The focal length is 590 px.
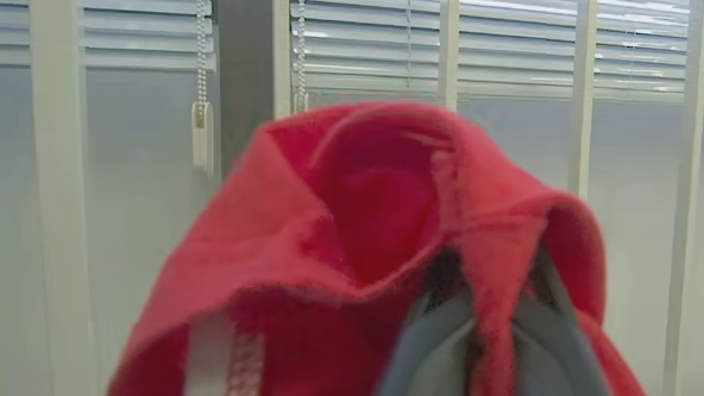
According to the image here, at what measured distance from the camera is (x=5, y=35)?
647 mm

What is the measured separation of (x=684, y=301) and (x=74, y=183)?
823mm

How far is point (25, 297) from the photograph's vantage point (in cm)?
73.1

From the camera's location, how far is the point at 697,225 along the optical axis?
2.870ft

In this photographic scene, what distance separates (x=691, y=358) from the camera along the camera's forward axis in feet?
3.00

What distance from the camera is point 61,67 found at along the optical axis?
56.7cm

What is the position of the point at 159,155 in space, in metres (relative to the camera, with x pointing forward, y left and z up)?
(0.727, 0.215, 0.050)

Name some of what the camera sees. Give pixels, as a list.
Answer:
- white railing [590,108]

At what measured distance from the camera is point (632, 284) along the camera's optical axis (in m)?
0.89

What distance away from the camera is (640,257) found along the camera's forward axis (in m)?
0.88

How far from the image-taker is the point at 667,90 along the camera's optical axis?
83.0 centimetres

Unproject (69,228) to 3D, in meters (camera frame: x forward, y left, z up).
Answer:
(0.576, 0.246, -0.027)

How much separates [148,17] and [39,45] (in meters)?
0.14

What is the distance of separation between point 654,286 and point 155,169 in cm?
76.2
